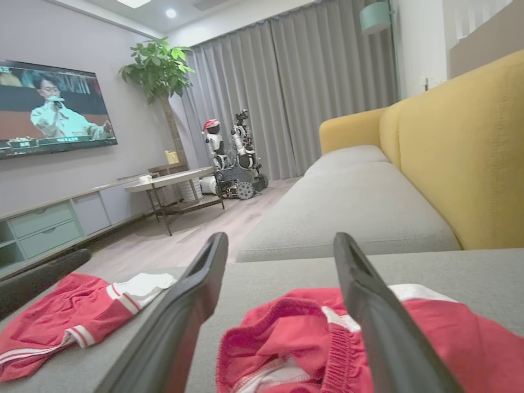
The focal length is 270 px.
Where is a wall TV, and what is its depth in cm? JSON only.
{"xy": [25, 103], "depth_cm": 200.0}
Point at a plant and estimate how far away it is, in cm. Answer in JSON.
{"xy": [159, 65], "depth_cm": 306.5}
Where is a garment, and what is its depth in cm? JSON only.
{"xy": [472, 349], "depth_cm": 17.6}
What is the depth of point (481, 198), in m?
0.528
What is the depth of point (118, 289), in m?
0.481
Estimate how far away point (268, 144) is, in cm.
386.0
